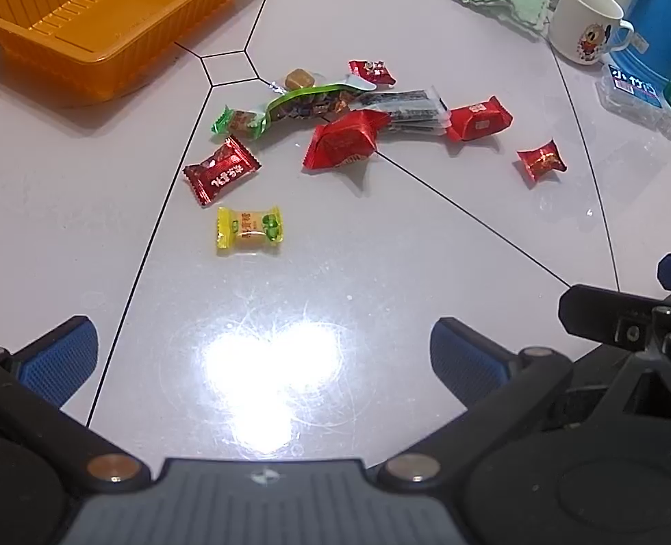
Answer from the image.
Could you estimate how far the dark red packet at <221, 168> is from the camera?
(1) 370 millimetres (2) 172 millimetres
1
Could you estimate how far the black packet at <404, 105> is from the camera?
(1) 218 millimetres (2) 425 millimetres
2
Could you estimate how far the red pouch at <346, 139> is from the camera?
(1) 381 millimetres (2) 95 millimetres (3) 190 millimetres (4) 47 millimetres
1
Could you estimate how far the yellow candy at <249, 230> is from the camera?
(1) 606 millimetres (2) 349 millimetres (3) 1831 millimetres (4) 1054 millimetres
2
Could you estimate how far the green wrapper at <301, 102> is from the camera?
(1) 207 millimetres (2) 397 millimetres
2
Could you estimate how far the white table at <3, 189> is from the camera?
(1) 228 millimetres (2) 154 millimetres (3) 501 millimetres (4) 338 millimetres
4
